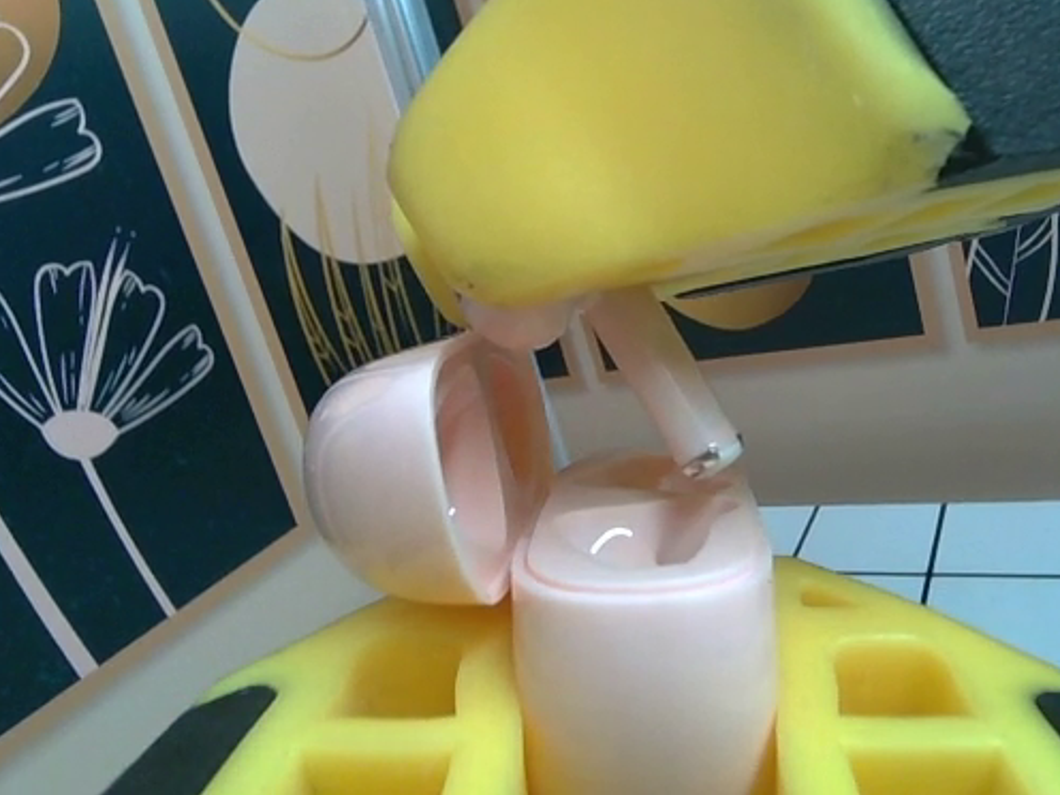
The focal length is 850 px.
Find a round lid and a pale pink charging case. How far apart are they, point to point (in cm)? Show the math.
Round lid: pixel (402, 479), depth ≈ 7.1 cm
Pale pink charging case: pixel (644, 627), depth ≈ 6.3 cm
Offset across the image ≈ 2.2 cm
Depth offset = 7.1 − 6.3 = 0.8 cm
Total distance = √(offset across the image² + depth offset²) = √(2.2² + 0.8²) = 2.3 cm
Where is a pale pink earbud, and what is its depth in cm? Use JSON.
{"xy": [659, 381], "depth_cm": 7.3}
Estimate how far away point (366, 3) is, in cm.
78.5
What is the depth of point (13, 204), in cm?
50.4
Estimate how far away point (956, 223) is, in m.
0.084
